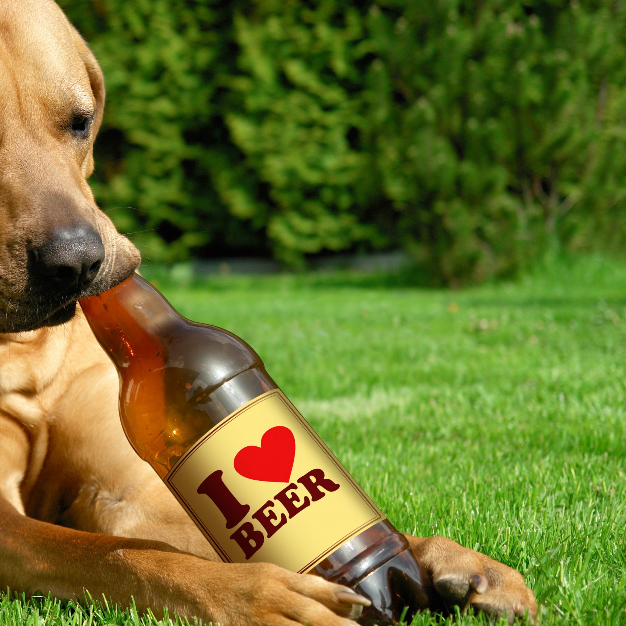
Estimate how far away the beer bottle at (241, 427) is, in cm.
98.2
